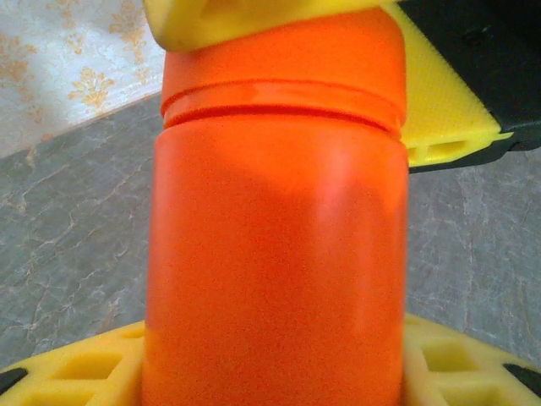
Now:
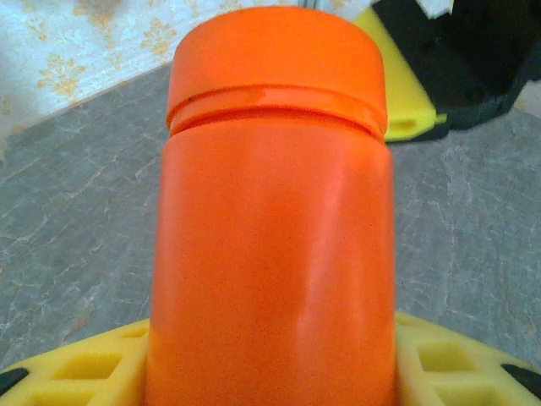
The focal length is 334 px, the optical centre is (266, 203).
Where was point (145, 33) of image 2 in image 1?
hidden
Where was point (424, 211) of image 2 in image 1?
[442, 229]
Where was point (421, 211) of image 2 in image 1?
[438, 230]
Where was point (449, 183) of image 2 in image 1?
[465, 204]
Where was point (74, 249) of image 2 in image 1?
[100, 253]
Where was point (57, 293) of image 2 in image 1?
[82, 296]
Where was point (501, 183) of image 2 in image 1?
[517, 205]
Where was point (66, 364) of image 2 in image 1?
on the gripper
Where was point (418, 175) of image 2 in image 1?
[434, 194]
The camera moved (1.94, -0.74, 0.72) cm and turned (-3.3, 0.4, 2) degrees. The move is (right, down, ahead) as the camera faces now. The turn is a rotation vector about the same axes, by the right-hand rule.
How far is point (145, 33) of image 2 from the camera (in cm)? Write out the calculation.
Match in image 1: hidden, so can't triangulate
Depth: about 45.4 cm
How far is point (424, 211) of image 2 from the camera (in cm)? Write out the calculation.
Match in image 1: (442, 229)
Lens distortion: small
Without the rotation = (442, 229) rotated by (3.3, -0.4, -2) degrees = (439, 204)
Shift in x = 439 - 424 = 15 px
Pixels from centre = 439 - 266 = 173 px
Depth = (focal length * move right - pixels from centre * move ahead) / shift = (334 * 1.94 - 173 * 0.72) / 15 = (647.96 - 124.56) / 15 = 523.4 / 15 = 34.9 cm
